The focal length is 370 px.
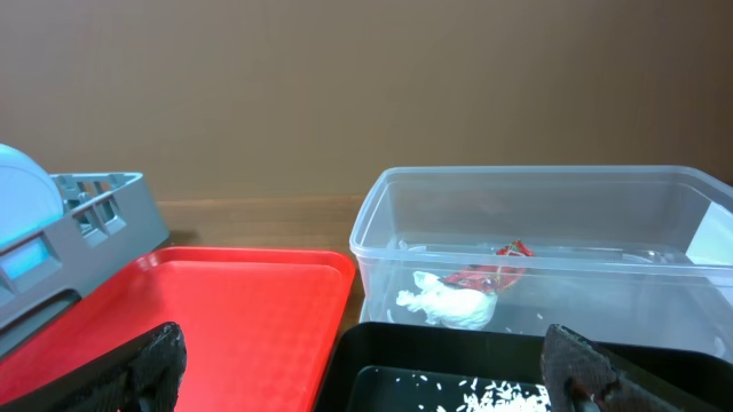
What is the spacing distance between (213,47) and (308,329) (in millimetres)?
456

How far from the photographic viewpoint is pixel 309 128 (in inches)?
23.89

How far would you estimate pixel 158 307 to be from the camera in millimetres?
407

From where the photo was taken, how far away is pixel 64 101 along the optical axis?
64.8 centimetres

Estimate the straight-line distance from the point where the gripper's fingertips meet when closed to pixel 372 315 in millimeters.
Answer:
252

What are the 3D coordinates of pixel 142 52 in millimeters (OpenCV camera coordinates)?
(-352, -244, 588)

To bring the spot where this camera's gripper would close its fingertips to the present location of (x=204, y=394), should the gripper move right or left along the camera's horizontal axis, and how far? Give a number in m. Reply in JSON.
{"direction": "left", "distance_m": 0.129}

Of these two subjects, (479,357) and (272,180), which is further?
(272,180)

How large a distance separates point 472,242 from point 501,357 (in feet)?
0.622

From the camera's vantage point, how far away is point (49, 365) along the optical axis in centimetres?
34.4

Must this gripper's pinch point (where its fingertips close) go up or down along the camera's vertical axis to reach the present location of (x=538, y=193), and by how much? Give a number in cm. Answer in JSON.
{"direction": "up", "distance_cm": 4.7}

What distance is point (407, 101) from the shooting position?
1.858 ft

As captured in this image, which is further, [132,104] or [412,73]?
[132,104]

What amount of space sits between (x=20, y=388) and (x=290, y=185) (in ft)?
1.389

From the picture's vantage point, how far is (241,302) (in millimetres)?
402

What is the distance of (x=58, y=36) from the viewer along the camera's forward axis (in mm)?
594

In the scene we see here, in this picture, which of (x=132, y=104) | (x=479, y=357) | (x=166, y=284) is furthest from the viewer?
(x=132, y=104)

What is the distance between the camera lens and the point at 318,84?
0.574 meters

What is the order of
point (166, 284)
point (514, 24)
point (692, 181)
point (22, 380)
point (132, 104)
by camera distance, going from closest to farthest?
1. point (22, 380)
2. point (692, 181)
3. point (166, 284)
4. point (514, 24)
5. point (132, 104)

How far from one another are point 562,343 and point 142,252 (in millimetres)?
554

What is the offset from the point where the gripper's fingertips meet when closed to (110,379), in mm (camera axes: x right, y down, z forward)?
(-46, -3, -27)

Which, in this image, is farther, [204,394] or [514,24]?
[514,24]

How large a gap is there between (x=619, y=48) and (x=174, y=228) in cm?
69.5

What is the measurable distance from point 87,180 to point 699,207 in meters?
0.761

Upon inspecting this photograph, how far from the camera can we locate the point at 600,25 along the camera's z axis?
19.11 inches

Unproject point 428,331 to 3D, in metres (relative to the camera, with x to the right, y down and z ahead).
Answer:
(0.052, 0.099, 0.291)

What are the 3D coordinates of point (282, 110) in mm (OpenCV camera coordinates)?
(-130, -153, 600)
